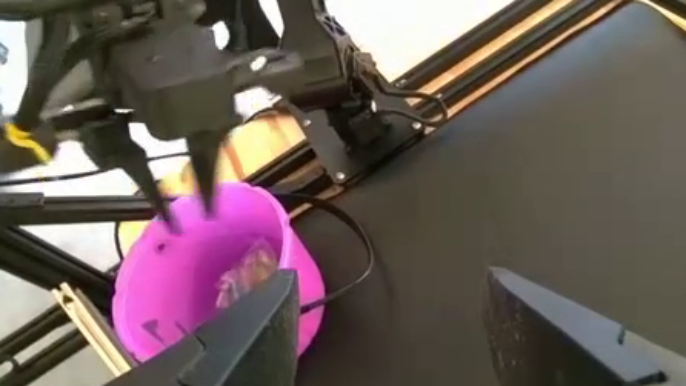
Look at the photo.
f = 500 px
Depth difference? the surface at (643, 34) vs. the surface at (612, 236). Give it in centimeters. Around 10.3cm.
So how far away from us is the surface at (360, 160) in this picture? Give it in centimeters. Around 58.3cm.
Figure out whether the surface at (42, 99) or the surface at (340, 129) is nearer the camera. The surface at (42, 99).
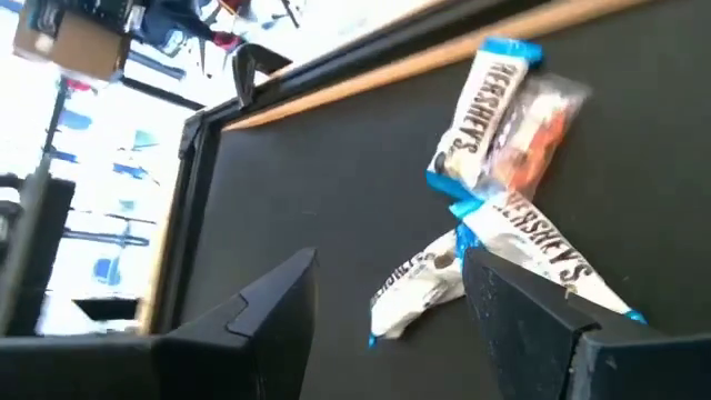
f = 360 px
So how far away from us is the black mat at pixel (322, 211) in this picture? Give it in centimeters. Around 29.2cm.
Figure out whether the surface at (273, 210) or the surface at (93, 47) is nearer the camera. The surface at (273, 210).
